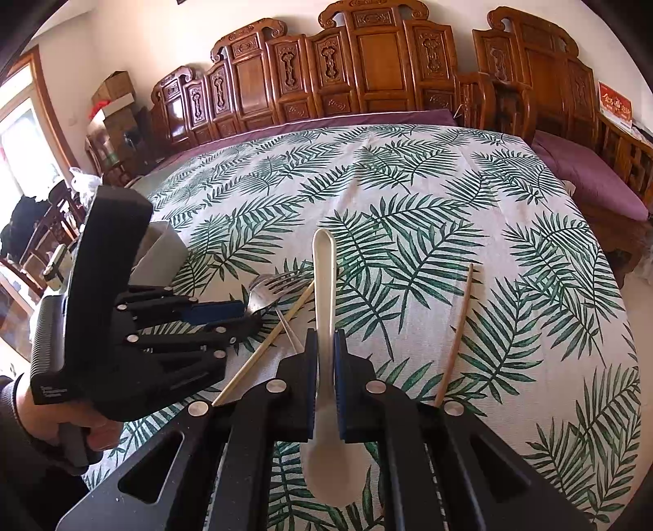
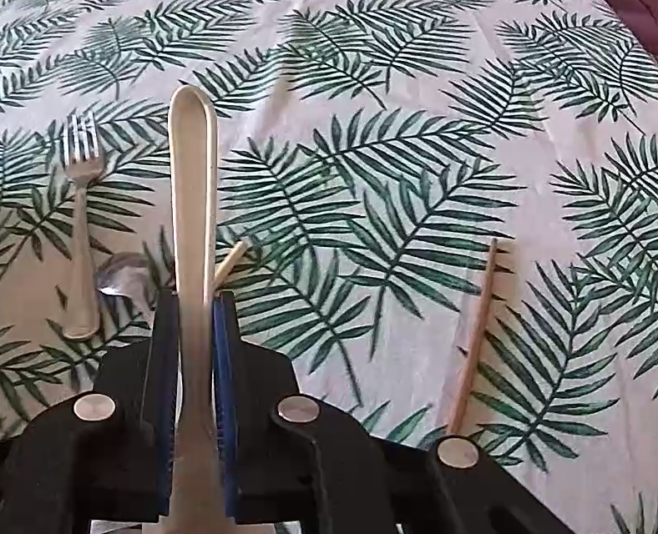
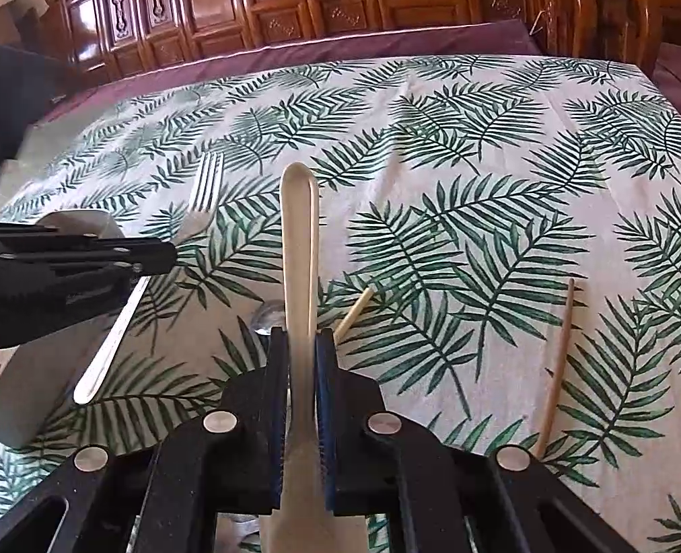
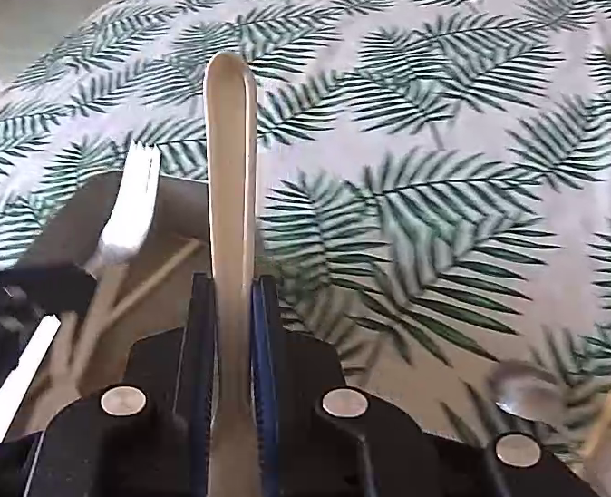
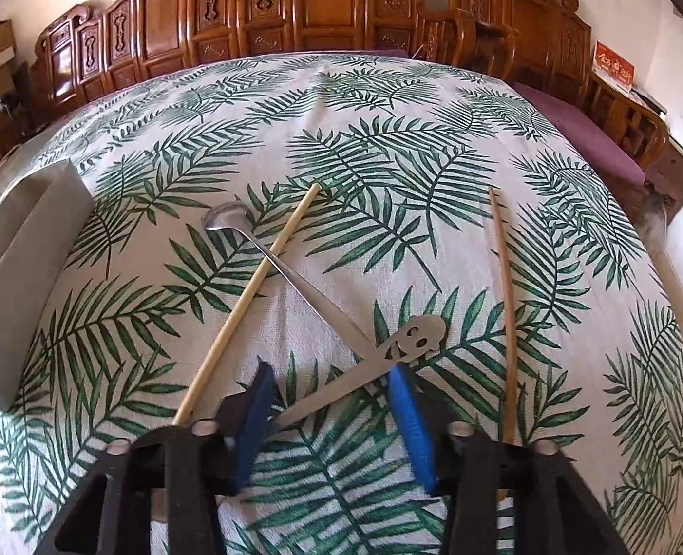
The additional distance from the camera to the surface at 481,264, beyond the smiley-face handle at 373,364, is 1.4 in.
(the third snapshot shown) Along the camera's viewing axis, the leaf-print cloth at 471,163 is 13.5 in out.
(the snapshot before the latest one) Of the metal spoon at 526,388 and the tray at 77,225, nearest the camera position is the metal spoon.
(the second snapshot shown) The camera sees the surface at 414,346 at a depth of 9.0 in.
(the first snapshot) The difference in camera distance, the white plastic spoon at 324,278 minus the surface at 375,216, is -5.3 in.
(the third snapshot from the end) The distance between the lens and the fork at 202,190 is 15.5 in.
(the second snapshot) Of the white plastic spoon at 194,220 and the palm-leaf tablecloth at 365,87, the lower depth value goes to the white plastic spoon.
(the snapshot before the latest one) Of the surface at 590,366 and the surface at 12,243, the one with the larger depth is the surface at 12,243.
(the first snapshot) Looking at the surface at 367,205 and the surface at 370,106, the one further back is the surface at 370,106.
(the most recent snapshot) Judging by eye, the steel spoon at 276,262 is 6.2 in from the camera.
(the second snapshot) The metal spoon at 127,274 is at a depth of 9.9 in.
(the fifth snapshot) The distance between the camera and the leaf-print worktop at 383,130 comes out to 9.9 in.
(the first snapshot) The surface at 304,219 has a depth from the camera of 11.6 in.
